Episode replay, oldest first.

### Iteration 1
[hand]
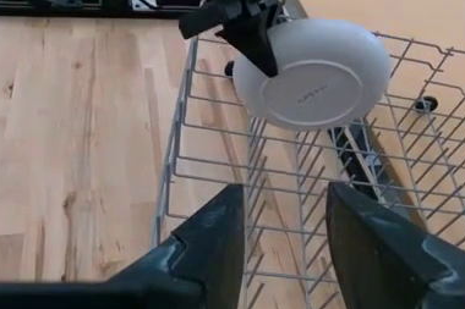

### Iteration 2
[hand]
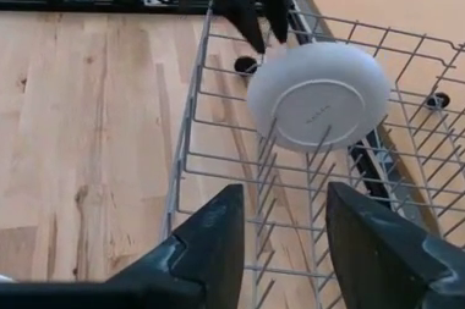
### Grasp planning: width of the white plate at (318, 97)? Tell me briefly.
Just about 18.9 centimeters.

